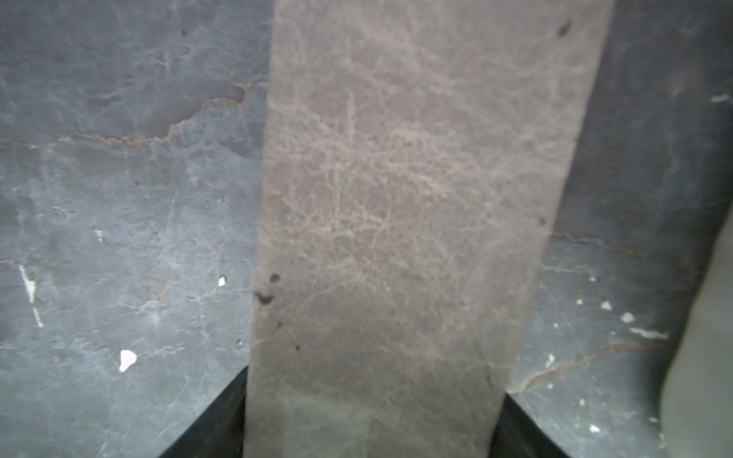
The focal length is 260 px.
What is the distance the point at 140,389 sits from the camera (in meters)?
0.110

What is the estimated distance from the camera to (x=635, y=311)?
0.091 meters

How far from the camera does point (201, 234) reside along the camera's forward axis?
0.316ft

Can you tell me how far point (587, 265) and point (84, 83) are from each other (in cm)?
18.5

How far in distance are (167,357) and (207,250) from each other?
0.049 metres

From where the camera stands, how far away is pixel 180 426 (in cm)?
11.2

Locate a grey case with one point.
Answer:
[397,199]

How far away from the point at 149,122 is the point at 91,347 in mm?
92

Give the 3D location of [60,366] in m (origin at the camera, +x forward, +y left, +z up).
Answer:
(0.110, 0.129, -0.056)

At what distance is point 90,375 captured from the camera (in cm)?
11.0

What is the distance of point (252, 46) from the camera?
8.4cm

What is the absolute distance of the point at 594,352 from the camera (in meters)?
0.095

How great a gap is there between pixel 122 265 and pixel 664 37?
7.77 inches

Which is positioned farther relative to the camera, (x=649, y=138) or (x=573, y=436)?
(x=573, y=436)

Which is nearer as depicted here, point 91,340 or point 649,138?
point 649,138

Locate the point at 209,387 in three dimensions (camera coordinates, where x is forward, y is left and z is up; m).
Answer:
(0.108, 0.063, -0.062)

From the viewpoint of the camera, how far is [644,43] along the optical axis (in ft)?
0.254
